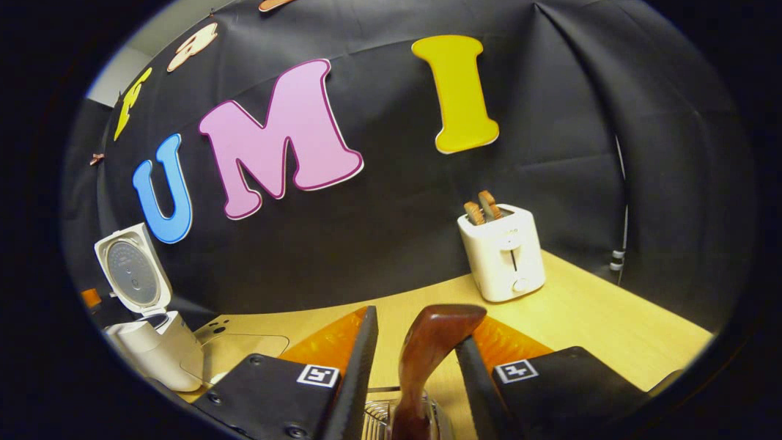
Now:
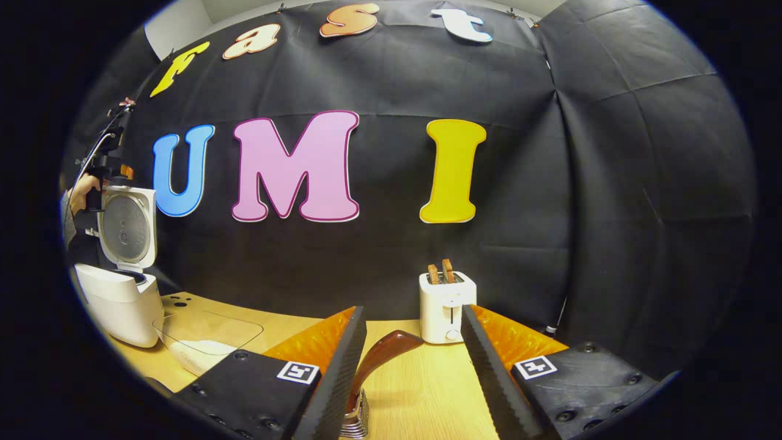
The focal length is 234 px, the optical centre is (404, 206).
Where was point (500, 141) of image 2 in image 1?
[500, 51]
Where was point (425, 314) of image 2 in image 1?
[479, 265]
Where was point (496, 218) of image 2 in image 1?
[525, 134]
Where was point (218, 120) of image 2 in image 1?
[181, 126]
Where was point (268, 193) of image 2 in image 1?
[254, 176]
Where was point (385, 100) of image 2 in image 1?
[354, 39]
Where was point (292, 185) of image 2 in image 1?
[277, 158]
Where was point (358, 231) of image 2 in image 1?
[370, 186]
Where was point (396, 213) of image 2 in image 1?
[407, 151]
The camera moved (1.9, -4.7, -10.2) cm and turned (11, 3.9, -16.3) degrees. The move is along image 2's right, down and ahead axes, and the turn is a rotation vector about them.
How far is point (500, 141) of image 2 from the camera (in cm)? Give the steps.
In image 1: (500, 51)
Lens distortion: too large to triangulate
Depth by eye ≈ 56.1 cm
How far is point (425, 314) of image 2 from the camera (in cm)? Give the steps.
In image 1: (479, 265)
Lens distortion: too large to triangulate
Depth by eye ≈ 44.8 cm
